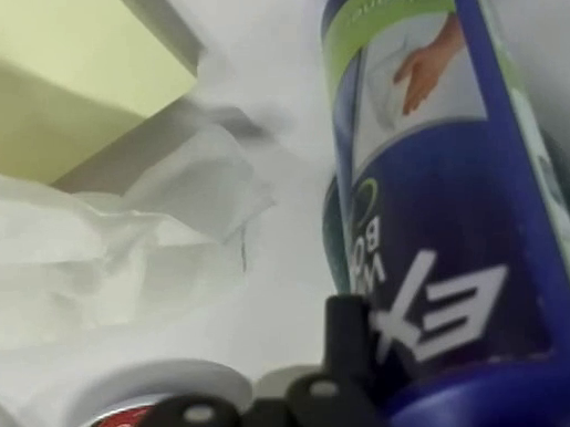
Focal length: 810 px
In this image, the depth of the spot at [254, 420] is roughly twelve centimetres.
In this image, the depth of the spot at [234, 80] is roughly twenty-five centimetres.
In this image, the depth of the spot at [254, 117] is roughly twenty-six centimetres.
In this image, the depth of the spot at [391, 300] is roughly fifteen centimetres.
In this image, the depth of the spot at [351, 312] is roughly fifteen centimetres.
In this image, the depth of the spot at [508, 251] is roughly fifteen centimetres.
The depth at the spot at [406, 210] is sixteen centimetres.
Between the spot at [234, 80] and the spot at [351, 312], the distance is twelve centimetres.
